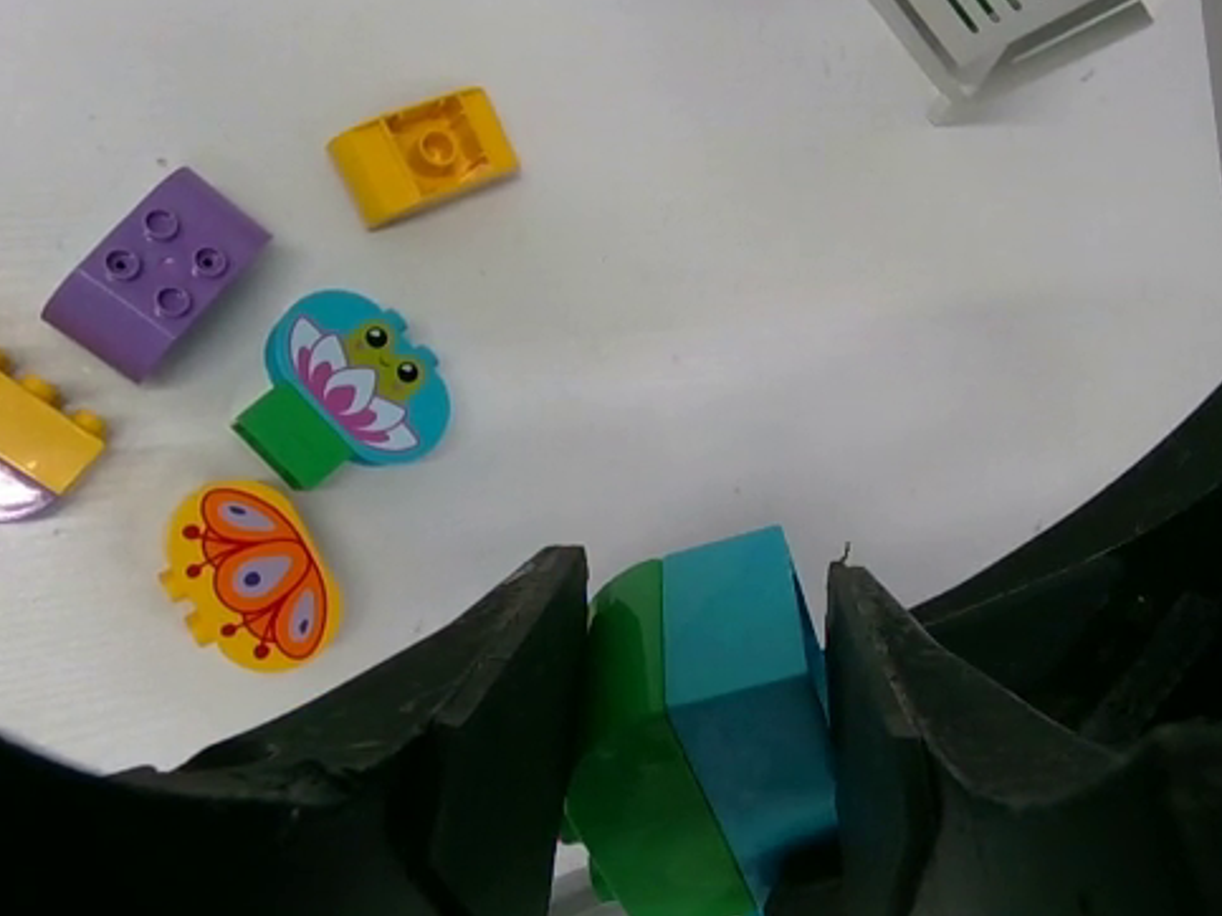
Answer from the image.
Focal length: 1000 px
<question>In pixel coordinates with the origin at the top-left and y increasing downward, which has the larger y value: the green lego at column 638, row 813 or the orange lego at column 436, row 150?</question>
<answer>the green lego</answer>
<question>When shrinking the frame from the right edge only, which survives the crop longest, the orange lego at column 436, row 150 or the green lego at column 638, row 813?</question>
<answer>the orange lego</answer>
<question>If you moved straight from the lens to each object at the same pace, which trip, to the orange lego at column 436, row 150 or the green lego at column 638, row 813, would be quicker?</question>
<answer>the green lego</answer>
